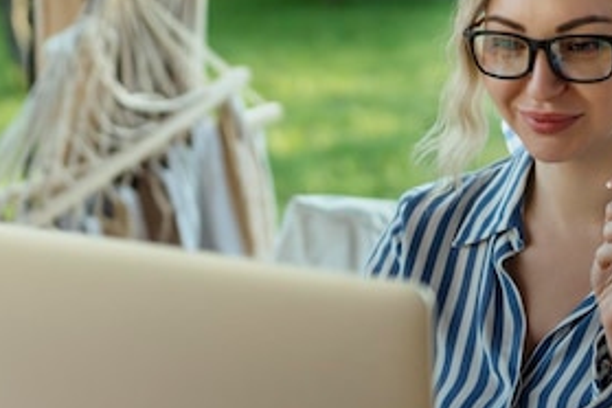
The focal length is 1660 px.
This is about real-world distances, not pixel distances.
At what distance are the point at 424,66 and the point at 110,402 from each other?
465 centimetres

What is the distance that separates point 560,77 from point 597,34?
0.06 metres

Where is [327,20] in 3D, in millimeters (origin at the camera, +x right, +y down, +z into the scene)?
(78, -645, 5859)

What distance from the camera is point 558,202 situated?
5.69 ft

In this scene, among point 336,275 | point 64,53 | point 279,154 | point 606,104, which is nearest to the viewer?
point 336,275

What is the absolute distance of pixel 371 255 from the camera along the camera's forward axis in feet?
6.21

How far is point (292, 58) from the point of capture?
5.79 metres

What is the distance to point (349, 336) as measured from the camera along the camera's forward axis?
106 centimetres

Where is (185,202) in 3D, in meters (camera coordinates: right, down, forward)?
(-0.22, 0.00, 3.09)

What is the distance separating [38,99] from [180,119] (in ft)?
0.85

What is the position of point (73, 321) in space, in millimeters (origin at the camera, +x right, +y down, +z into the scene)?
(-163, 82, 1162)

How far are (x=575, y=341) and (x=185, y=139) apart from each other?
63.6 inches

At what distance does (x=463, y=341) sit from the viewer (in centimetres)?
174

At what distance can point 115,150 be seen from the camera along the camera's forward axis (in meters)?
3.04

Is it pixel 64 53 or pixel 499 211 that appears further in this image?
pixel 64 53

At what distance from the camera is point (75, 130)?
2.96 metres

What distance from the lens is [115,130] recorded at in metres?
2.97

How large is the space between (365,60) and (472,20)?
13.2 feet

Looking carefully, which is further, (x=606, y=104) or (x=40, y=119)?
(x=40, y=119)

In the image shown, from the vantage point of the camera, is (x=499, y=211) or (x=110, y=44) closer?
(x=499, y=211)

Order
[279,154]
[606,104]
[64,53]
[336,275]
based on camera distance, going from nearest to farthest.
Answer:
[336,275], [606,104], [64,53], [279,154]

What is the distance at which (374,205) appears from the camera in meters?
2.44

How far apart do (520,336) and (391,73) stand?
4.09 meters
